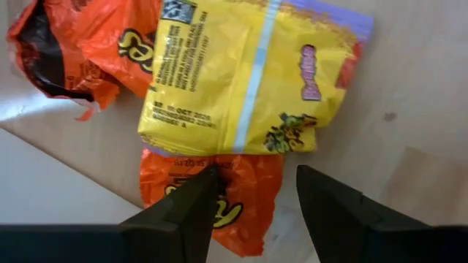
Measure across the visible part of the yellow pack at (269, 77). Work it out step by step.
Real size ≈ 6.7 cm
Opposite edges: (153, 77), (348, 77)
Size in the image = 348 - 153 = 195 px
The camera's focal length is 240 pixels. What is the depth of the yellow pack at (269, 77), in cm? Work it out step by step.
Distance = focal length × real size / size in the image = 240 × 6.7 / 195 = 8.2 cm
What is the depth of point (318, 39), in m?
0.08
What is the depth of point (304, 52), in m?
0.08
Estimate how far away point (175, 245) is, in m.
0.06
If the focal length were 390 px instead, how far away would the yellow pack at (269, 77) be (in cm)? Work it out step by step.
Distance = focal length × real size / size in the image = 390 × 6.7 / 195 = 13.4 cm
